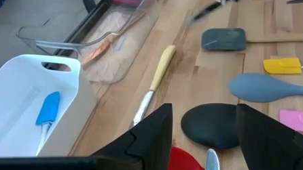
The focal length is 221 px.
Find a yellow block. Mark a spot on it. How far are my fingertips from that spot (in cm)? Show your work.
Where the fingertips would meet: at (205, 112), depth ≈ 11.0 cm
Yellow block: at (283, 66), depth ≈ 37.2 cm
Ahead = object depth - fingertip depth = 37.2 - 11.0 = 26.2 cm
Right of the fingertips ≈ 15.7 cm
Down from the fingertips ≈ -3.2 cm
Straight-line distance = sqrt(ahead^2 + right^2 + down^2) = sqrt(26.2^2 + 15.7^2 + (-3.2)^2) = 30.7 cm
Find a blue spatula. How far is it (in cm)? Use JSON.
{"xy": [49, 110], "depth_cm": 36.8}
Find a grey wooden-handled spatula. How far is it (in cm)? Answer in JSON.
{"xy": [223, 38], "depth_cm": 43.2}
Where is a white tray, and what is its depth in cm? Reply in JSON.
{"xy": [6, 106], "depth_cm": 35.0}
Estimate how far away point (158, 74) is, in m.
0.390
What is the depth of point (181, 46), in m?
0.442
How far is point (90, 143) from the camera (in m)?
0.327
